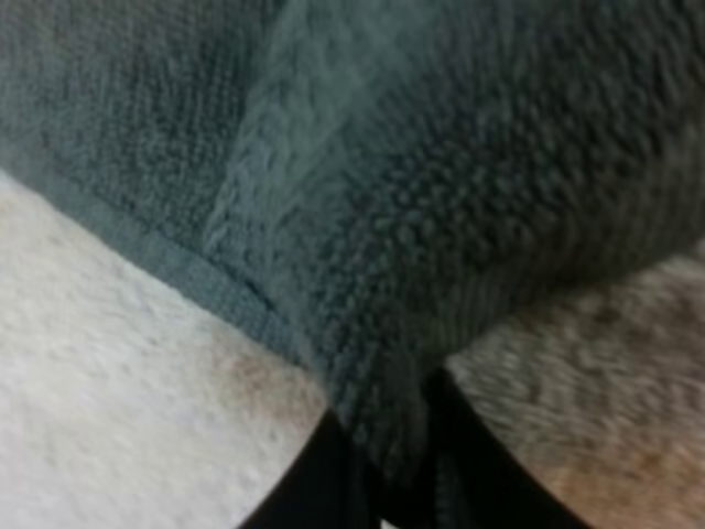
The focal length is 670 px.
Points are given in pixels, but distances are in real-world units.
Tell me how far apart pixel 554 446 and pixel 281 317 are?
5.3 centimetres

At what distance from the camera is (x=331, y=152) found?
110mm

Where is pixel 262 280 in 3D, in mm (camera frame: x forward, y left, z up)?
(125, 18, -1)

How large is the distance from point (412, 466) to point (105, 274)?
0.09 metres

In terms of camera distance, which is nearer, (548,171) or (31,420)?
(548,171)

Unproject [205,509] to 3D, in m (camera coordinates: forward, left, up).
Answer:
(0.152, 0.035, -0.053)

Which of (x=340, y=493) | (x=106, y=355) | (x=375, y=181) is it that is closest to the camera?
(x=340, y=493)

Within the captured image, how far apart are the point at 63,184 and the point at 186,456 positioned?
6.4 cm

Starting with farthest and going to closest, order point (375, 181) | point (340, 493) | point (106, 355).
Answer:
point (106, 355) → point (375, 181) → point (340, 493)

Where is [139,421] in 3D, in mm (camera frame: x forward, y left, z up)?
(152, 50, -33)

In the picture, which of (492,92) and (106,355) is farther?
(106,355)

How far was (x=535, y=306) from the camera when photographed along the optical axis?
11.2 centimetres

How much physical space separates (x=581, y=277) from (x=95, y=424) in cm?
11.5

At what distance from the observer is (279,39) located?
0.12m

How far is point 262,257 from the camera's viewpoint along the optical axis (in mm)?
122

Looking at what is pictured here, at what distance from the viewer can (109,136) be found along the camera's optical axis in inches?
5.19

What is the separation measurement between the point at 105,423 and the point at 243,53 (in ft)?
0.30

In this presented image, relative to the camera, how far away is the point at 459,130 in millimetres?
102

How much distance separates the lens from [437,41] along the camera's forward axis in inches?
3.97

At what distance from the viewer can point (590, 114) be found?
0.10 metres

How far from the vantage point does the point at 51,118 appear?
5.34 inches

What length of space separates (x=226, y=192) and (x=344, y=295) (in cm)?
3.5

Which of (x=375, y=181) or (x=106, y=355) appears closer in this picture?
(x=375, y=181)
